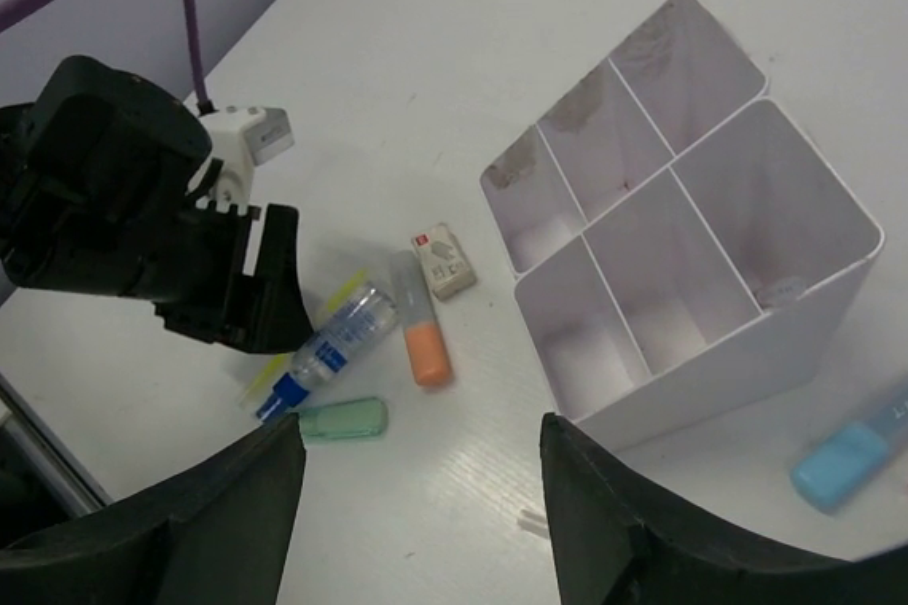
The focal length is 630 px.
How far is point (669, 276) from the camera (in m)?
0.375
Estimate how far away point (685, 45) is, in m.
0.349
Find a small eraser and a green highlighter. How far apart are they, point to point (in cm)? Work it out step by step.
Small eraser: pixel (450, 273), depth ≈ 45.1 cm
Green highlighter: pixel (346, 421), depth ≈ 42.9 cm
Offset in the image plane ≈ 12.6 cm
Depth offset = 45.1 − 42.9 = 2.2 cm
Straight-line distance = √(offset in the image plane² + depth offset²) = √(12.6² + 2.2²) = 12.8 cm
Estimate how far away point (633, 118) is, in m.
0.354
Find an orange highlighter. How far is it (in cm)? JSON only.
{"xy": [427, 354], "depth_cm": 42.6}
